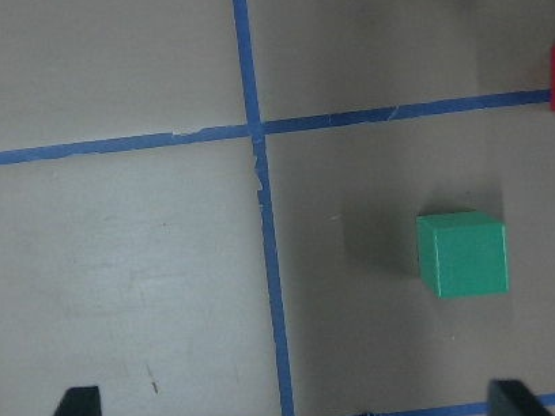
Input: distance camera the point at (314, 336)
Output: The depth is 20 inches.
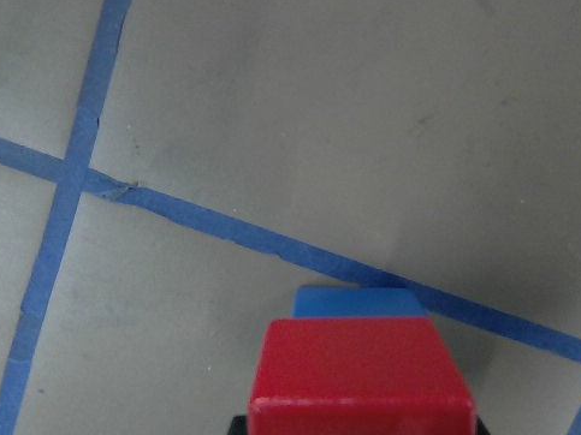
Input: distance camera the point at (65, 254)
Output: The depth is 9 inches.
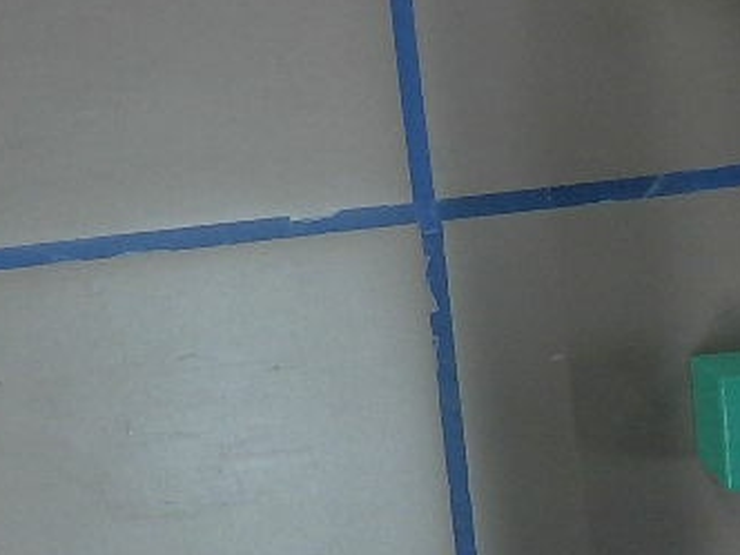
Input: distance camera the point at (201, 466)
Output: The depth is 19 inches.
